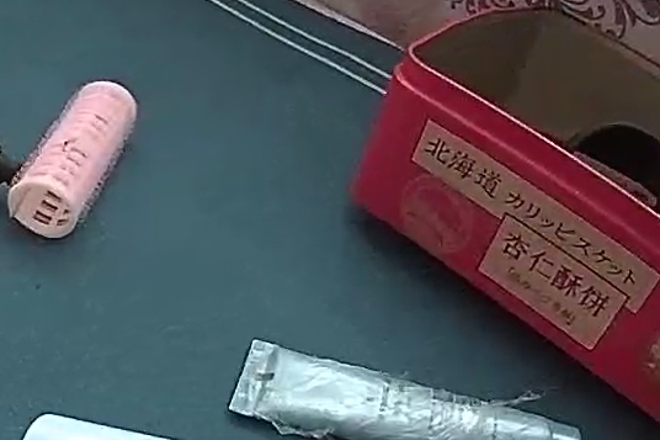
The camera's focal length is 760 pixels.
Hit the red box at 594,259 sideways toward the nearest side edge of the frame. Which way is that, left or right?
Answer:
right
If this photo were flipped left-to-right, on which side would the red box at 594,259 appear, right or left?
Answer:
left
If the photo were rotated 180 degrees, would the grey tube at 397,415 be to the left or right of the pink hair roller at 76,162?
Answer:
left
